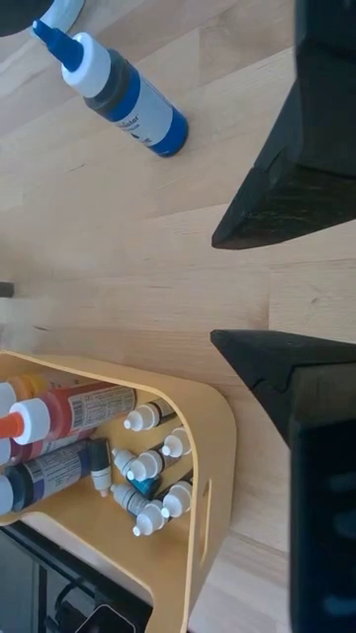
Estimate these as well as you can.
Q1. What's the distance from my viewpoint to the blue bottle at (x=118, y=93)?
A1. 18.9 cm.

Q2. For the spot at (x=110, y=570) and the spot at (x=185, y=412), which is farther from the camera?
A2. The spot at (x=110, y=570).

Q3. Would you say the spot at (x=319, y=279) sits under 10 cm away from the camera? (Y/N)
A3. N.

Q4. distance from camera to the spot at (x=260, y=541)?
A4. 21.2 cm.

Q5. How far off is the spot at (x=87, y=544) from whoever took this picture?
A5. 23.0 cm.

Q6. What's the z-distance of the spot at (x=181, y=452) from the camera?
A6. 19.7 cm.

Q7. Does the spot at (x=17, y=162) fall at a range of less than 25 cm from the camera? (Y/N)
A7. N.

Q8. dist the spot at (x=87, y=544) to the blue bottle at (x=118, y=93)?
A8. 30.1 cm.

